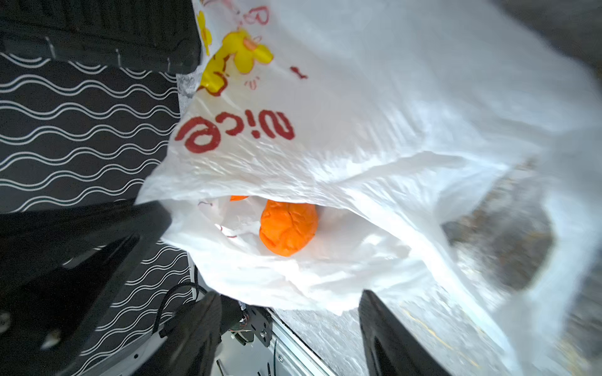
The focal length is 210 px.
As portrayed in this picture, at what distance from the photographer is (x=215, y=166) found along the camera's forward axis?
0.442 ft

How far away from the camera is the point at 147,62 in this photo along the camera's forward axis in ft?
1.109

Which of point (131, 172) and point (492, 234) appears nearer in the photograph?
point (492, 234)

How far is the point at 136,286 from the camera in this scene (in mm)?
583

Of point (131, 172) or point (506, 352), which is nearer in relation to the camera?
point (506, 352)

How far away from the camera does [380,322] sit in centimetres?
7.4

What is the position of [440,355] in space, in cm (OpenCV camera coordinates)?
(13.9, 15.0, 19.7)

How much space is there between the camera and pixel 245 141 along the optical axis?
14.1cm

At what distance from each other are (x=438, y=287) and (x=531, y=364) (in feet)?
0.217

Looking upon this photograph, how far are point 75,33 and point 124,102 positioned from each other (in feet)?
0.774

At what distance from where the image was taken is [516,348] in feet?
0.510

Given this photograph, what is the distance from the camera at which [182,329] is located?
7.1 centimetres

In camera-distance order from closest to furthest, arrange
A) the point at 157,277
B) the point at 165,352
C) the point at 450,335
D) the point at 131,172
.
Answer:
the point at 165,352 → the point at 450,335 → the point at 131,172 → the point at 157,277

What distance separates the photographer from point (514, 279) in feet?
0.498

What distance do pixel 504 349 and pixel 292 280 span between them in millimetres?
170

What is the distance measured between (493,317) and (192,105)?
26.1cm

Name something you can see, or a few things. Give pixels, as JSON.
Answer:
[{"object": "thin white plastic carrier bag", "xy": [375, 97]}]

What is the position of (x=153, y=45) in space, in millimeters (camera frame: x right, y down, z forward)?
(-215, -200, 325)
